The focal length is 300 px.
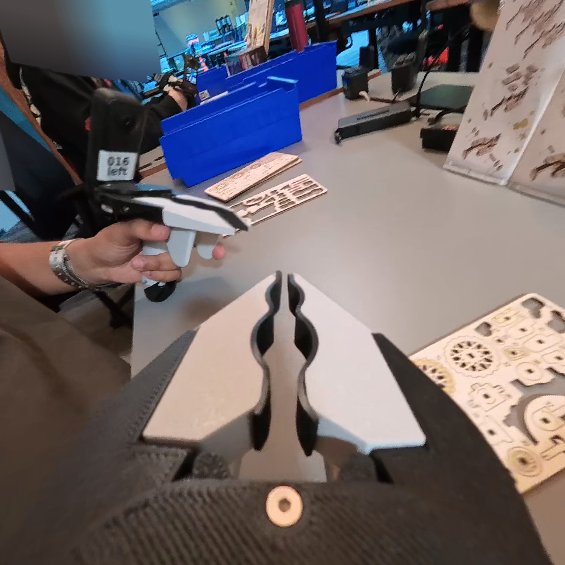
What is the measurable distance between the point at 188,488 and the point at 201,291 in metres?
0.311

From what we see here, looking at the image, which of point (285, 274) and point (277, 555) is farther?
point (285, 274)

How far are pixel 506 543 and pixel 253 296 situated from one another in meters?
0.091

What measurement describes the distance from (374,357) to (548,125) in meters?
0.348

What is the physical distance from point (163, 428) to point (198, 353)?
0.024 metres

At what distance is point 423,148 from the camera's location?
0.460 meters

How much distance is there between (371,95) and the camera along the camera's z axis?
75.5cm

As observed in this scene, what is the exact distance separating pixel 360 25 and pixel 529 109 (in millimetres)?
3086

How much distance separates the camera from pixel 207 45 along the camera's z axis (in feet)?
17.330

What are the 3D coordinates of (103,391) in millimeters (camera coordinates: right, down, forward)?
(-169, 105, 276)

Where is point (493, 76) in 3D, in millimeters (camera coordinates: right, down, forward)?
(225, -218, 330)

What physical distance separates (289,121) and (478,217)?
0.446 m

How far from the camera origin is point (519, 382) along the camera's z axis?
178 millimetres

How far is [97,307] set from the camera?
5.778 ft

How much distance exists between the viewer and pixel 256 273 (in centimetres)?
34.6

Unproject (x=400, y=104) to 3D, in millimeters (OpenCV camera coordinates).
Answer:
(218, -324, 570)

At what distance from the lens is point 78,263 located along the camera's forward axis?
1.090 ft

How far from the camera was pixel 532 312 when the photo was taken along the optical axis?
210 millimetres

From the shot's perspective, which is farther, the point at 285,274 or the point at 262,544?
the point at 285,274

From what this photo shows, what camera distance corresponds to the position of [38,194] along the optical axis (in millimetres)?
1130
